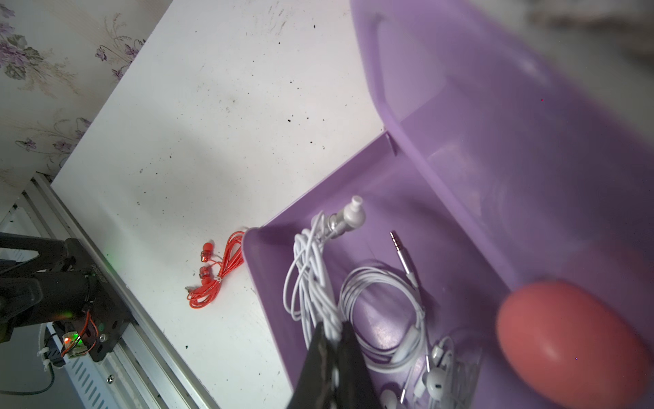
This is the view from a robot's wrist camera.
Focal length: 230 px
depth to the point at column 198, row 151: 35.6 centimeters
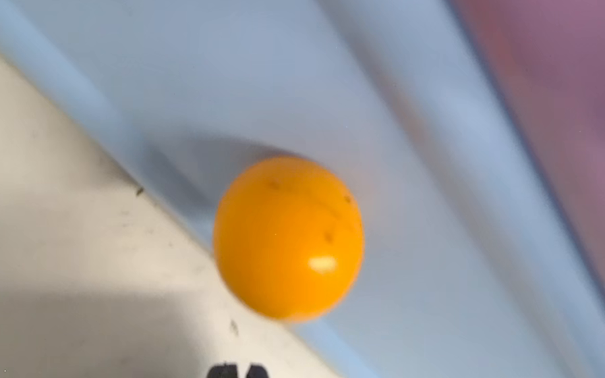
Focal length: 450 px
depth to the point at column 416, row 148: 6.4 centimeters
